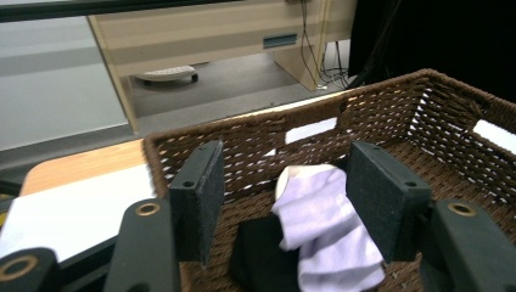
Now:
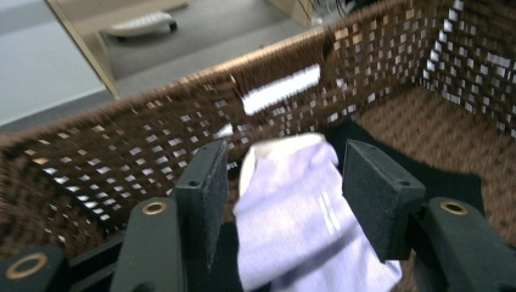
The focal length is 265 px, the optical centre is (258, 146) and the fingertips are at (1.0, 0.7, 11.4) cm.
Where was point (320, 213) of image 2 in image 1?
[336, 205]
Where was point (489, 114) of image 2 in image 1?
[453, 165]
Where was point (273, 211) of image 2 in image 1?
[304, 204]
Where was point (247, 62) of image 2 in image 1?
[293, 108]
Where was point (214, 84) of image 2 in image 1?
[272, 120]
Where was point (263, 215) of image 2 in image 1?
[297, 207]
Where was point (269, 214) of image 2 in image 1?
[302, 206]
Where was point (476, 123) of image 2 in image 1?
[445, 170]
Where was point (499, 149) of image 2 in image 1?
[460, 188]
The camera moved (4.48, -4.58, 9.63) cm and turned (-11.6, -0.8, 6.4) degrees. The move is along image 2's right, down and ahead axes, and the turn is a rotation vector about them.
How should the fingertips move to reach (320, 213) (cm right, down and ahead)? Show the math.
In image 1: (336, 205)
Lens distortion: small
Without the rotation = (336, 205) rotated by (11.6, 0.8, -6.4) degrees = (341, 142)
Disparity in y = 142 − 213 = -71 px
Pixels from centre = 142 − 146 = -4 px
Depth = (focal length × move down − pixels from centre × move ahead) ÷ disparity = (265 × (-4.58) − (-4) × 9.63) ÷ (-71) = (-1213.7 − (-38.52)) ÷ (-71) = -1175.18 ÷ (-71) = 16.6 cm
Right of the camera = (x − centre x) × depth ÷ focal length = (320 − 258) × 16.6 ÷ 265 = 3.9 cm
Down from the camera = (y − centre y) × depth ÷ focal length = (213 − 146) × 16.6 ÷ 265 = 4.2 cm
Offset = (right, down, depth) − fingertips = (3.9, 4.2, 16.6) − (1.0, 0.7, 11.4) = (2.9, 3.5, 5.2) cm
Between the fingers? no
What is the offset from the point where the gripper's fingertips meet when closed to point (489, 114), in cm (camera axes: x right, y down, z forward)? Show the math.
In image 1: (453, 165)
Lens distortion: small
Without the rotation = (453, 165) rotated by (11.6, 0.8, -6.4) degrees = (460, 88)
Disparity in x = 460 − 489 = -29 px
Pixels from centre = 460 − 258 = 202 px
Depth = (focal length × move right − pixels from centre × move ahead) ÷ disparity = (265 × 4.48 − 202 × 9.63) ÷ (-29) = (1187.2 − 1945.26) ÷ (-29) = -758.06 ÷ (-29) = 26.1 cm
Right of the camera ≈ 23.1 cm
Down from the camera ≈ -3.1 cm
Offset = (right, down, depth) − fingertips = (23.1, -3.1, 26.1) − (1.0, 0.7, 11.4) = (22.1, -3.8, 14.7) cm
Between the fingers? no
